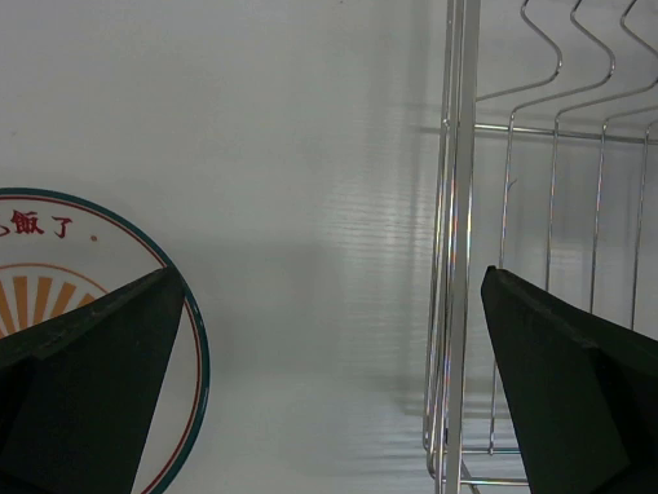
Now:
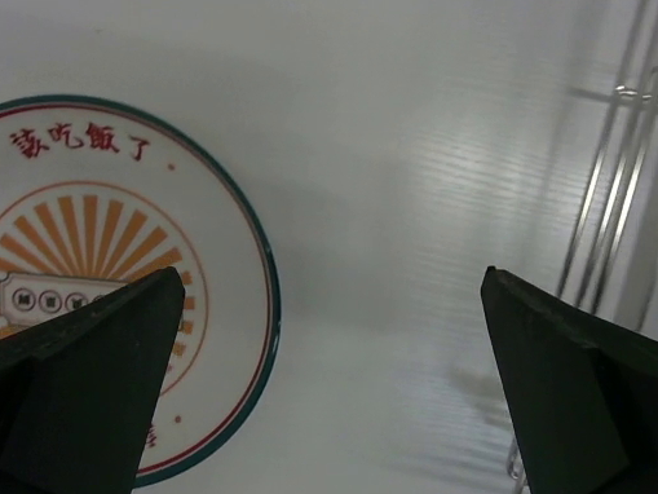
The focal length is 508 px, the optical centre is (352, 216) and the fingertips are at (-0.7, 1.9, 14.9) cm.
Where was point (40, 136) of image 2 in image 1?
out of view
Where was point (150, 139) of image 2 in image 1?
[72, 216]
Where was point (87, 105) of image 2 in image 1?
[9, 195]
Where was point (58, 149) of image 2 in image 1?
out of view
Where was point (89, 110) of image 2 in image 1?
[12, 199]
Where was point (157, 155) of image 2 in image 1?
[79, 230]
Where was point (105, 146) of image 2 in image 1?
[30, 230]
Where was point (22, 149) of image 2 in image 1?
out of view
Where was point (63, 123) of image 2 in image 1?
out of view
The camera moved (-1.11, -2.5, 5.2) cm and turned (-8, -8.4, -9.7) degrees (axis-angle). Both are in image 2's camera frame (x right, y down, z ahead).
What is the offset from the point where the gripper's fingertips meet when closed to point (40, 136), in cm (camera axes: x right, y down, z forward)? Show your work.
In image 1: out of view, so can't triangulate
Estimated depth ≈ 24.1 cm
Right of the camera ≈ -15.0 cm
Down from the camera ≈ -3.8 cm
From the fingertips = (right, down, depth) - fingertips = (-15.0, -3.8, 24.1) - (-0.7, 1.9, 14.9) = (-14.3, -5.7, 9.2) cm
Would the fingertips close on that exact spot? no
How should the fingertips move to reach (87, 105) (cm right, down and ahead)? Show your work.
In image 1: (9, 195)
Lens distortion: small
Corrected for the turn = (9, 195) rotated by (8, 8.4, 9.7) degrees = (115, 79)
Parallax in x = 115 - 87 = 28 px
Pixels from centre = 115 - 352 = -237 px
Depth = (focal length × move right - pixels from centre × move ahead) / parallax = (508 × (-1.11) - (-237) × 5.2) / 28 = (-563.88 - (-1232.4)) / 28 = 668.52 / 28 = 23.9 cm
Right of the camera ≈ -12.7 cm
Down from the camera ≈ -5.3 cm
From the fingertips = (right, down, depth) - fingertips = (-12.7, -5.3, 23.9) - (-0.7, 1.9, 14.9) = (-12.0, -7.2, 9.0) cm
Would the fingertips close on that exact spot? no
